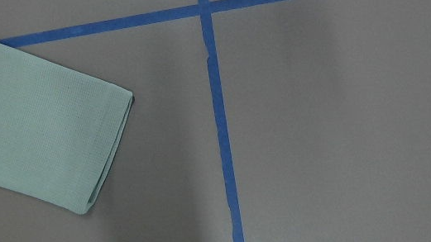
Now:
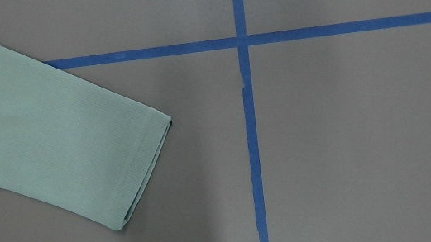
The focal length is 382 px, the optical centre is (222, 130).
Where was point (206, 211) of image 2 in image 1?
[174, 190]
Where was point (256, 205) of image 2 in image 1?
[225, 182]
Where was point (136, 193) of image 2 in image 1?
[99, 175]
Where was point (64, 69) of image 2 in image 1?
[18, 47]
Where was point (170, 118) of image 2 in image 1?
[131, 94]
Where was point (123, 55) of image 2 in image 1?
[79, 29]
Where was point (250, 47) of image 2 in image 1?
[213, 15]
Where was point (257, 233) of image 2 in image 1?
[228, 211]
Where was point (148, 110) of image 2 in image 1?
[108, 86]
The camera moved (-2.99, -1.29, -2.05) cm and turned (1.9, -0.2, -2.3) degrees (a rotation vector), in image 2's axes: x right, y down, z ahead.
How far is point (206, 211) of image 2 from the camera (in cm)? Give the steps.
In image 1: (174, 190)
Lens distortion: small
Without the rotation = (174, 190) rotated by (-1.9, 0.2, 2.3) degrees = (172, 201)
Shift in x = 172 - 206 = -34 px
Pixels from centre = 172 - 222 = -50 px
Depth = (focal length × move right - pixels from centre × move ahead) / shift = (382 × (-2.99) - (-50) × (-2.05)) / (-34) = (-1142.18 - 102.5) / (-34) = -1244.68 / (-34) = 36.6 cm
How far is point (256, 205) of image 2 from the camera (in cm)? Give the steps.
In image 1: (225, 182)
Lens distortion: small
Without the rotation = (225, 182) rotated by (-1.9, 0.2, 2.3) degrees = (224, 195)
Shift in x = 224 - 256 = -32 px
Pixels from centre = 224 - 222 = 2 px
Depth = (focal length × move right - pixels from centre × move ahead) / shift = (382 × (-2.99) - 2 × (-2.05)) / (-32) = (-1142.18 - (-4.1)) / (-32) = -1138.08 / (-32) = 35.6 cm
